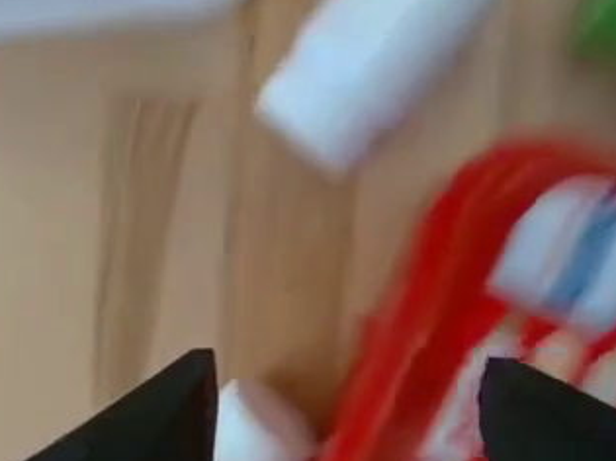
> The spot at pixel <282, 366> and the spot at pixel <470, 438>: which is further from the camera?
The spot at pixel <282, 366>
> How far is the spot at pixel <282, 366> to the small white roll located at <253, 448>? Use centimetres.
3.4 cm
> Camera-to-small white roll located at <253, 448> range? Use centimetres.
19.9 cm
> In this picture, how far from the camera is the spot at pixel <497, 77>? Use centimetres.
21.9 cm
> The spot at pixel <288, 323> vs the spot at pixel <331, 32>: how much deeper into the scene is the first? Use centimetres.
3.7 cm
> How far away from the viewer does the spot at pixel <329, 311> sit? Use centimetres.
22.3 cm
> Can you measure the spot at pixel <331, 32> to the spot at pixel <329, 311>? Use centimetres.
9.3 cm
